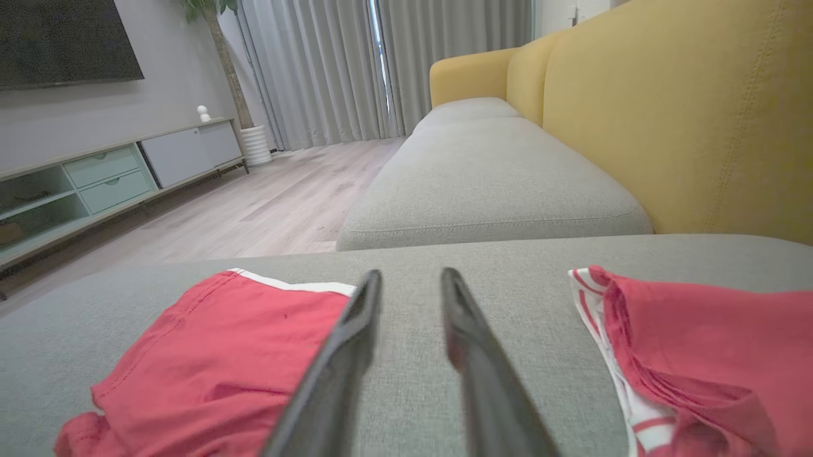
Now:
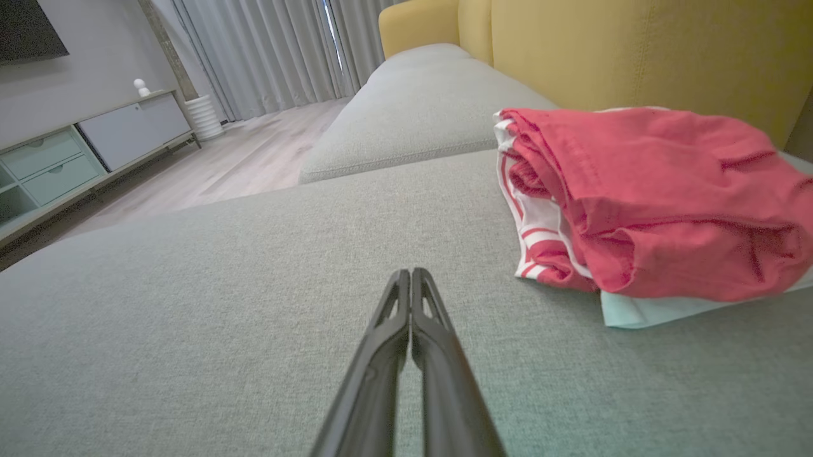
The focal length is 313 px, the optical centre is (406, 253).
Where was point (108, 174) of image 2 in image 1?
[159, 190]
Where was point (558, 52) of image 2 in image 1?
[624, 129]
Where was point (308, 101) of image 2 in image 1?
[353, 139]
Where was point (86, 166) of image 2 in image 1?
[140, 181]
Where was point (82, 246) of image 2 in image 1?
[111, 294]
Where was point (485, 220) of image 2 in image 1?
[572, 369]
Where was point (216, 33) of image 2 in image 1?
[278, 71]
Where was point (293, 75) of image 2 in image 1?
[342, 113]
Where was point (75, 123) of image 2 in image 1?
[137, 141]
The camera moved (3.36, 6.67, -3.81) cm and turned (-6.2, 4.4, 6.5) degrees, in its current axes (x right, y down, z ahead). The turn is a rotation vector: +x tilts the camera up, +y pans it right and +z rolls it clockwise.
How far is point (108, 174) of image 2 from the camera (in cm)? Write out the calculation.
Match in image 1: (159, 190)
Lens distortion: too large to triangulate
Depth ~ 189.3 cm
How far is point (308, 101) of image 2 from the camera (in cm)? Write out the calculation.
Match in image 1: (353, 139)
Lens distortion: small
Without the rotation = (353, 139) rotated by (6.2, -4.4, -6.5) degrees = (309, 105)
Shift in y = 105 - 101 = 4 px, too small to triangulate
Depth ~ 347.9 cm
